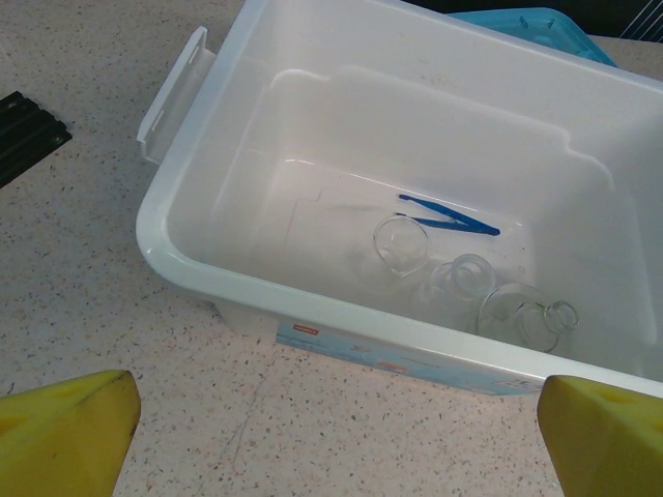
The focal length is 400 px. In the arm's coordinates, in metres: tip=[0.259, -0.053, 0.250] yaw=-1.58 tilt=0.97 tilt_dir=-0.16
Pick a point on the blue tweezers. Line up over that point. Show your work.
Blue tweezers: pixel (476, 226)
Spot straight below the gripper: (274, 436)
Offset right in the image ~ 0.192 m
Offset up in the image ~ 0.199 m
Image right, in the arm's axes = (cos(yaw), sin(yaw)) = (cos(-1.58), sin(-1.58)) = (-0.009, -1.000)
Image up, in the arm's axes = (-sin(yaw), cos(yaw)) = (1.000, -0.009)
Move = offset right * image right + offset up * image up = 0.192 * (-0.009, -1.000) + 0.199 * (1.000, -0.009) = (0.197, -0.194) m
Goal = tip + move = (0.259, -0.053) + (0.197, -0.194) = (0.456, -0.247) m
Length of the move = sqrt(0.197**2 + (-0.194)**2) = 0.276 m
Lined up before the move (within 0.02 m)? 0.276 >= 0.02, so no
